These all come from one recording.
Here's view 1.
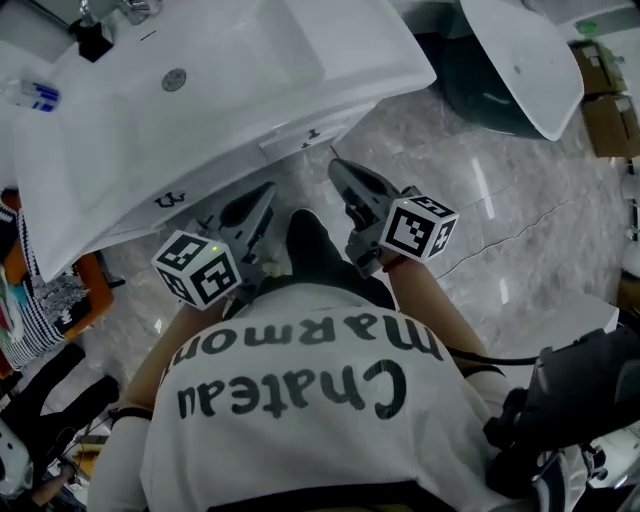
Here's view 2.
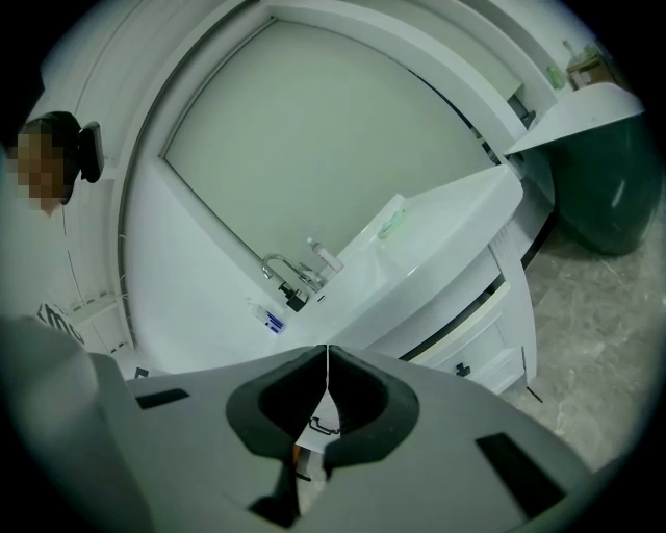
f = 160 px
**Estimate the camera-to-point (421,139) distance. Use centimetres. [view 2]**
63.0 cm

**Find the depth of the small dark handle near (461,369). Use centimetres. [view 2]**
22.0 cm

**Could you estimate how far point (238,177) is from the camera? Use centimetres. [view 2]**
79.8 cm

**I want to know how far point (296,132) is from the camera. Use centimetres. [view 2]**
68.9 cm

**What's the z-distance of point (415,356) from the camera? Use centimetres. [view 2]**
23.8 cm

